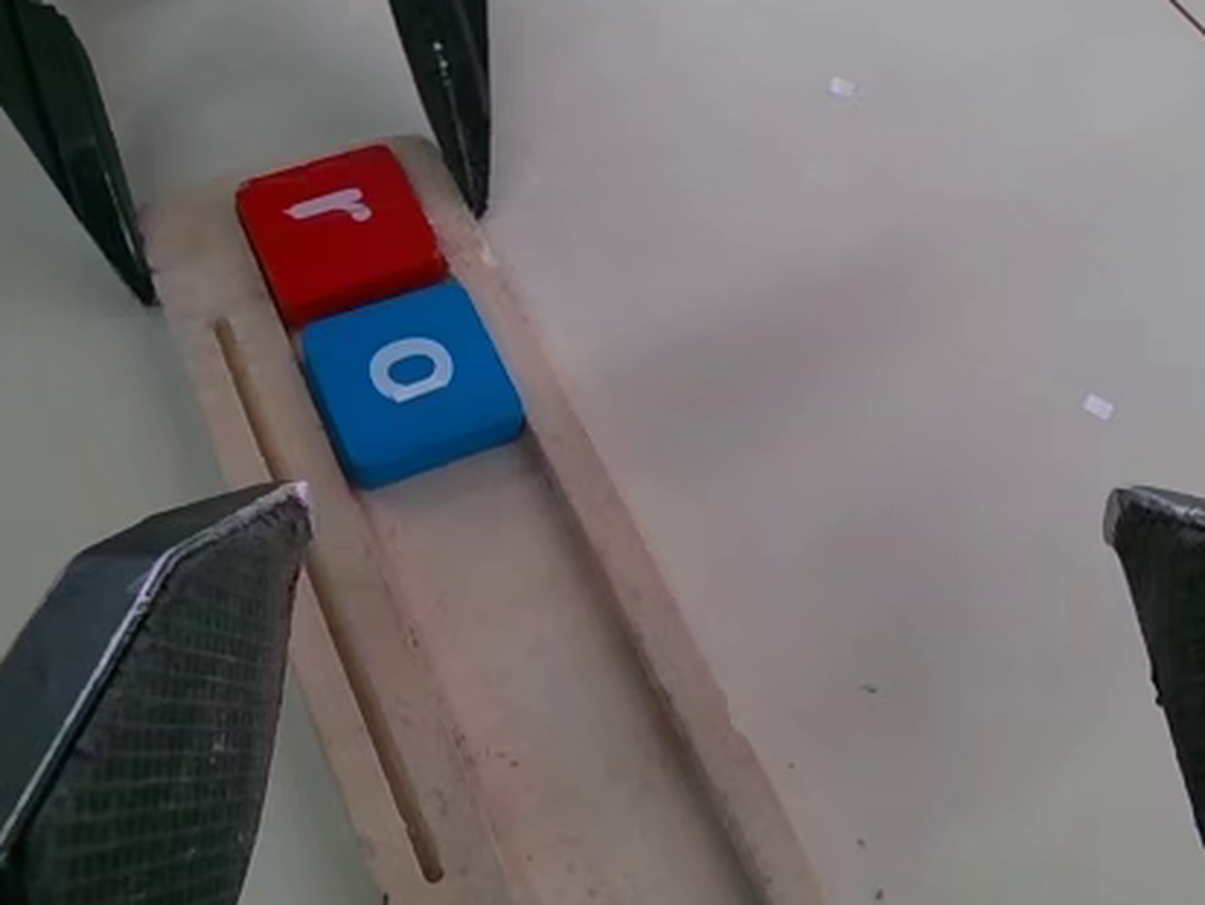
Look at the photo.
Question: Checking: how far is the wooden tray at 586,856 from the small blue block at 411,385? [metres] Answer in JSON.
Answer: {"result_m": 0.083}

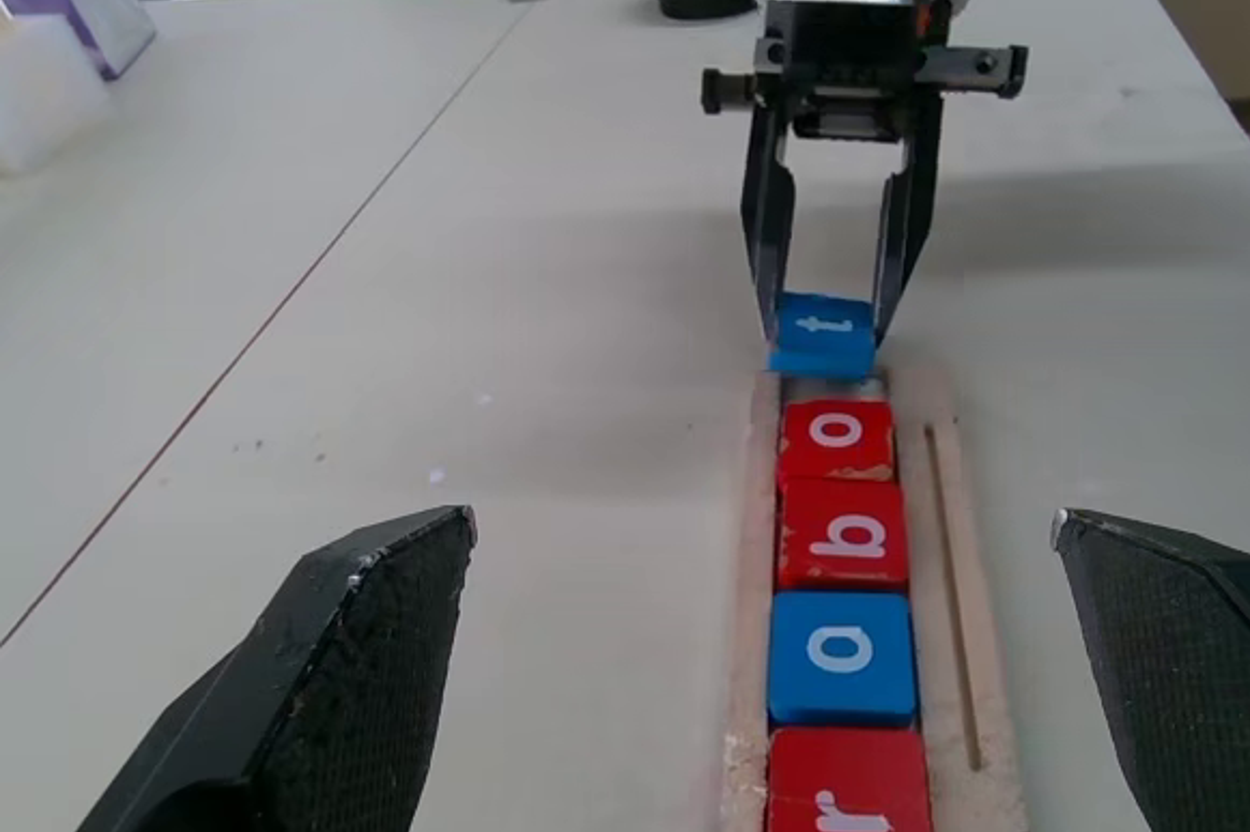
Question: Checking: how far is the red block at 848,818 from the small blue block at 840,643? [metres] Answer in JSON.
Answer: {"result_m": 0.039}

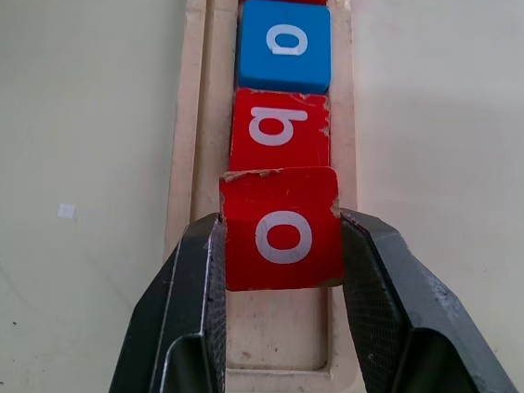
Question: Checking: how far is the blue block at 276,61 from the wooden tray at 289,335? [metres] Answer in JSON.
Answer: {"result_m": 0.086}

